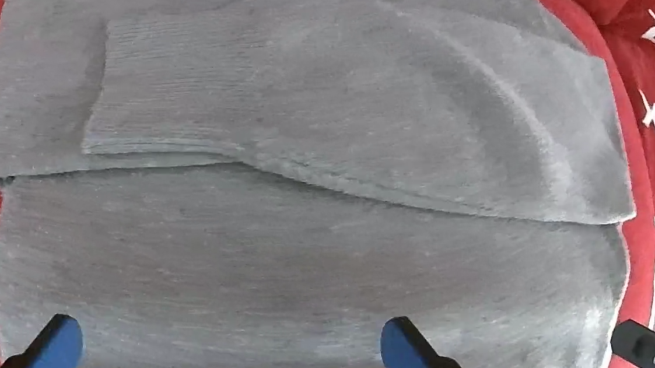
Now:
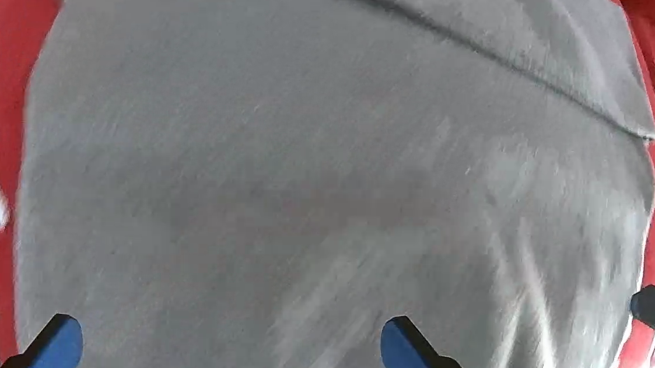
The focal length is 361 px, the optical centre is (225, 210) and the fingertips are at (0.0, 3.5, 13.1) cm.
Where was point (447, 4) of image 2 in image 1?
[380, 161]
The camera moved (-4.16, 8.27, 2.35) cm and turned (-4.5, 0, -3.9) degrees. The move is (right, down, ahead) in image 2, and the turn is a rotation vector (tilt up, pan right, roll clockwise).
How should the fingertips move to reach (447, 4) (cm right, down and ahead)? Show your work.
Match in image 1: (380, 161)
Lens distortion: too large to triangulate
Depth: about 14.9 cm
Right of the camera: about 12.4 cm
Down from the camera: about -11.6 cm
Offset = (right, down, depth) - fingertips = (12.4, -11.6, 14.9) - (0.0, 3.5, 13.1) = (12.4, -15.1, 1.8) cm
Would closing now pinch that exact spot? no
